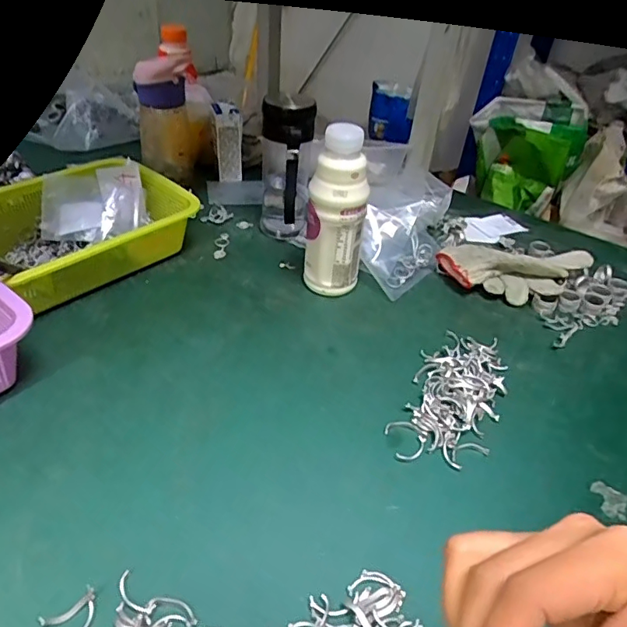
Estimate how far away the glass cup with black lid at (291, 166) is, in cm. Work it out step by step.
Edges: (289, 94), (286, 239)
Real size ≈ 19.7 cm
Apparent size = √((289 - 286)² + (239 - 94)²) = 145 px
Focal length ≈ 510 px
Depth = focal length × real size / apparent size = 510 × 19.7 / 145 = 69.3 cm
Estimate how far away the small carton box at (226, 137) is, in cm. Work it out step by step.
Edges: (225, 102), (233, 182)
Real size ≈ 13.1 cm
Apparent size = √((233 - 225)² + (182 - 102)²) = 80 px
Depth = focal length × real size / apparent size = 510 × 13.1 / 80 = 83.5 cm
